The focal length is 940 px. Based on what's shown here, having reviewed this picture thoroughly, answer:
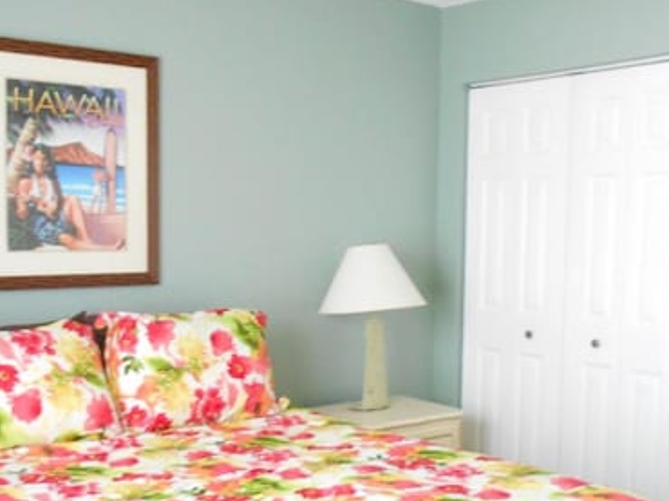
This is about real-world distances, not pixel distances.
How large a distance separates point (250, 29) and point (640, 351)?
199 centimetres

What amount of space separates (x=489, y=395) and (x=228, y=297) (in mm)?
1323

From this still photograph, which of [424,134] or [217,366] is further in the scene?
[424,134]

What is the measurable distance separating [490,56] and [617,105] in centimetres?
71

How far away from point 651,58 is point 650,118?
223mm

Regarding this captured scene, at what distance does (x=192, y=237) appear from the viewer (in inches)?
144

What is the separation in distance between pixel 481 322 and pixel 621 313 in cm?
77

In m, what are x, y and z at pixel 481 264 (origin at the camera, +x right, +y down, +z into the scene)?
(0.68, 0.07, 4.27)

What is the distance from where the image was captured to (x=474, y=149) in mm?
4300

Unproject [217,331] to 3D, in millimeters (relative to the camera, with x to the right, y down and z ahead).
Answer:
(-399, 280, 3222)

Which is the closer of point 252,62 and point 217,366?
point 217,366

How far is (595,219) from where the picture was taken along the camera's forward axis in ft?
12.3

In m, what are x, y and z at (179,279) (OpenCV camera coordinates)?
(-0.59, 0.11, 3.61)

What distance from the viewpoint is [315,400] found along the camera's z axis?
404 centimetres

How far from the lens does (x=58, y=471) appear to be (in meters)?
2.51

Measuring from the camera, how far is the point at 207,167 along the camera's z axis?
12.1 feet

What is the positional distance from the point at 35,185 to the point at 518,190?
201 cm

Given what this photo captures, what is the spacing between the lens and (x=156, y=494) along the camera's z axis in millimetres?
2308

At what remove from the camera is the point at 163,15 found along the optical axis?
3.55 m

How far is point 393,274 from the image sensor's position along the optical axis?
3784 millimetres

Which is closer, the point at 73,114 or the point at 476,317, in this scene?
the point at 73,114
